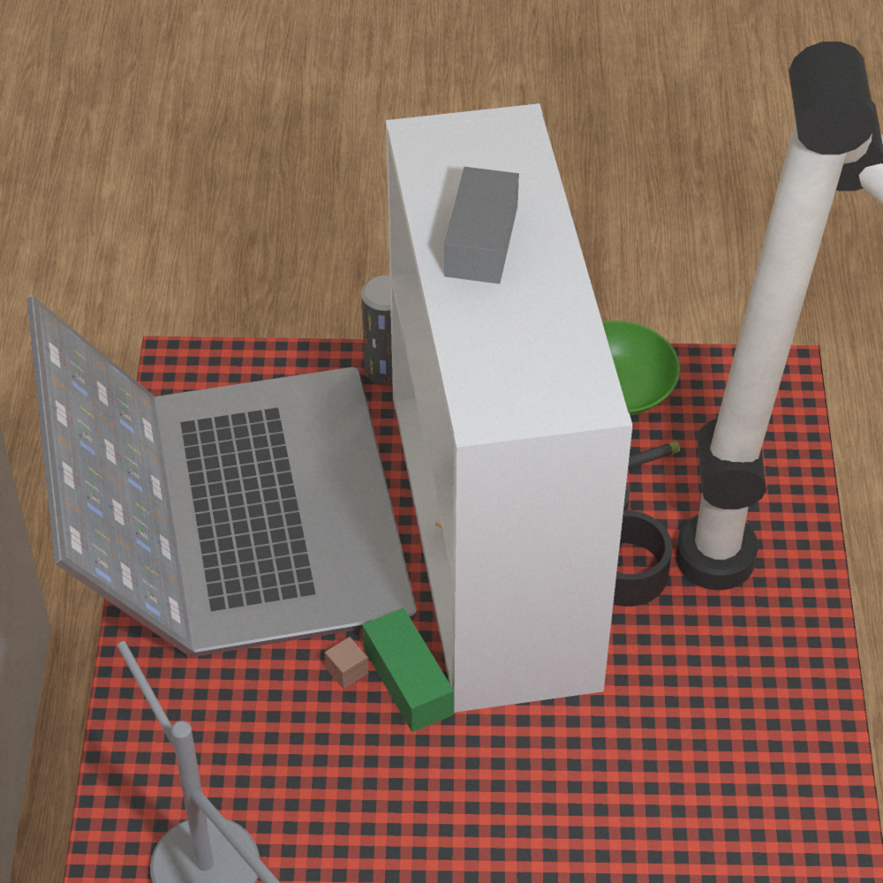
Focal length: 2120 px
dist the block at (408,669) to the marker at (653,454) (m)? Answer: 0.41
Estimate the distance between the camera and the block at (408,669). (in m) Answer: 2.13
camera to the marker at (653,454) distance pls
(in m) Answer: 2.35
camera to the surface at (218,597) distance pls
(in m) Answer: 2.22
